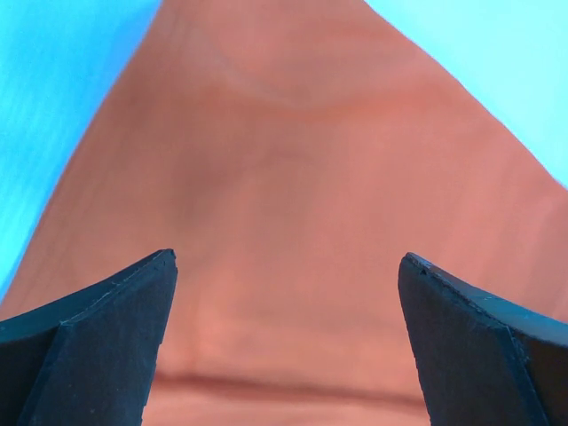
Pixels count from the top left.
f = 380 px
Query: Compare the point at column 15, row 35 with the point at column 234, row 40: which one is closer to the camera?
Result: point at column 15, row 35
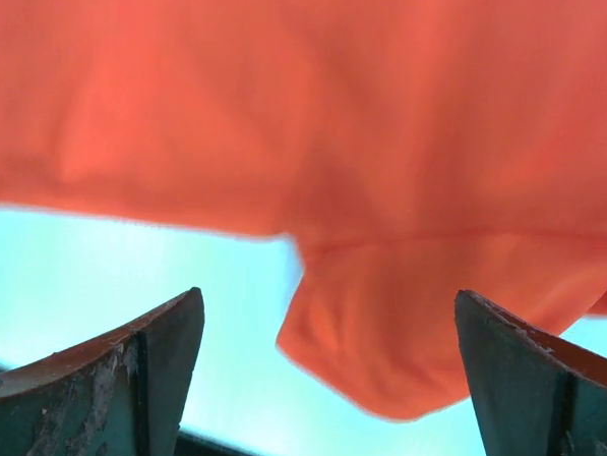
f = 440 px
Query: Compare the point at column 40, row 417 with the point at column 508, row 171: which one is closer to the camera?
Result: point at column 40, row 417
